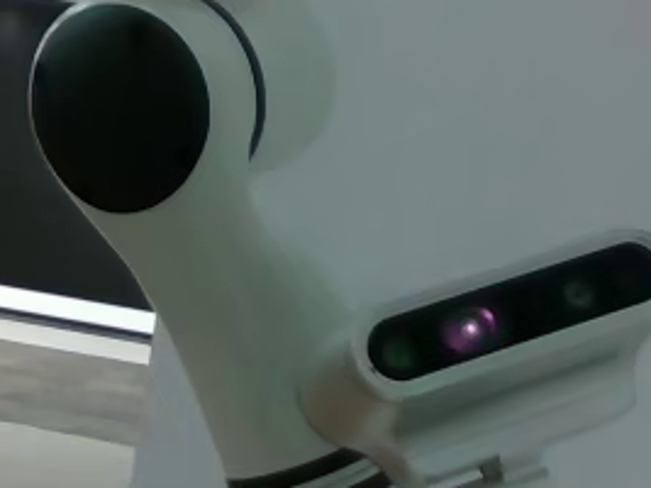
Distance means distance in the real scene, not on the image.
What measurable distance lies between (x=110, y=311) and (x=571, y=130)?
521.0cm

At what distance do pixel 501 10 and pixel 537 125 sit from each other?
2.31 inches

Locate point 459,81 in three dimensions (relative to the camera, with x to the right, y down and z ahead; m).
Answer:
(0.066, -0.080, 0.739)

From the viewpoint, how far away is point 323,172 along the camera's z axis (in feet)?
2.481

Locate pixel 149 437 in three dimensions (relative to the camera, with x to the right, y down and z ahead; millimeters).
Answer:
(-94, 104, 784)

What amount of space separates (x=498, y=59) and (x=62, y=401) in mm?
4603

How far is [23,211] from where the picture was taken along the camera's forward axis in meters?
5.899

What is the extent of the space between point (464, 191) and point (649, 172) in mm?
88

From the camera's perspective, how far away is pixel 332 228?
0.757 meters

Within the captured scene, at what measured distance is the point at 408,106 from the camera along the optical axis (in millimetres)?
745

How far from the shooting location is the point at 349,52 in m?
0.750

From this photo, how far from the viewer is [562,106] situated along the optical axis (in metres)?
0.728

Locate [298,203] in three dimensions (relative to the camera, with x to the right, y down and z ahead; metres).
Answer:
(-0.014, -0.021, 0.761)

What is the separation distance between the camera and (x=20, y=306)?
19.448 feet

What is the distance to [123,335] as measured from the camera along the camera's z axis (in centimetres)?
582.4

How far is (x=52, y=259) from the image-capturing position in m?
5.869
